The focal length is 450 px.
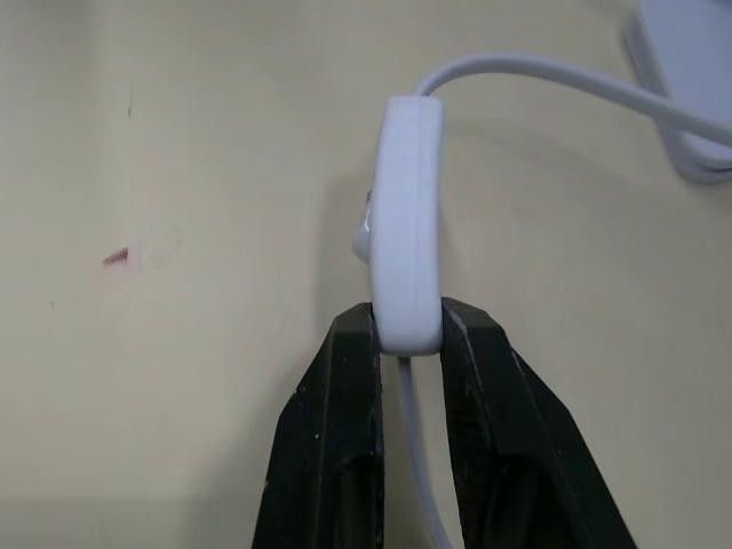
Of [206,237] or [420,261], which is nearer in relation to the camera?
[420,261]

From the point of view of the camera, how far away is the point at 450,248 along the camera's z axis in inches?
5.29

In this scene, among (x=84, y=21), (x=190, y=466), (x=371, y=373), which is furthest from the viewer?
(x=84, y=21)

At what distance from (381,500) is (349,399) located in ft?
0.049

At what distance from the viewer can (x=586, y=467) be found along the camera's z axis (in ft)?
0.198

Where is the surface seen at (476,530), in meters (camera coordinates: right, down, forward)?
(0.018, 0.040, 0.069)

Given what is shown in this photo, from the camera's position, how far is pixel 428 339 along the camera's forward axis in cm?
8.3

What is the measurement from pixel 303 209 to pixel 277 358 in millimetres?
45

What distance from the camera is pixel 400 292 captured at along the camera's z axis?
0.085 metres

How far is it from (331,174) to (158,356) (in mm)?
73

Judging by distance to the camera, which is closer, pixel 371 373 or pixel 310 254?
pixel 371 373

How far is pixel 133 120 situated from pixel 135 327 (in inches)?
2.61

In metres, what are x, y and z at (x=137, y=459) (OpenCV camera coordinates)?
(-0.055, 0.046, 0.110)

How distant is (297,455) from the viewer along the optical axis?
6.3cm

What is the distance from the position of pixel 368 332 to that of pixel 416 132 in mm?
42

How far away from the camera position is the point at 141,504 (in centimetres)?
10.7

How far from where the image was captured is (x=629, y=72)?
0.176m

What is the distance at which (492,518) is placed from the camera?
0.218 ft

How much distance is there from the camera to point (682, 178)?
163 millimetres

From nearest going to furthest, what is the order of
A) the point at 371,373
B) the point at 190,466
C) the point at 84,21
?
the point at 371,373, the point at 190,466, the point at 84,21

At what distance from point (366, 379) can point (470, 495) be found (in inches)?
1.00

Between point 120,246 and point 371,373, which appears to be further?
point 120,246

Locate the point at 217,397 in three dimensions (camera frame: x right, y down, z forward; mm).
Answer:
(-37, 32, 117)
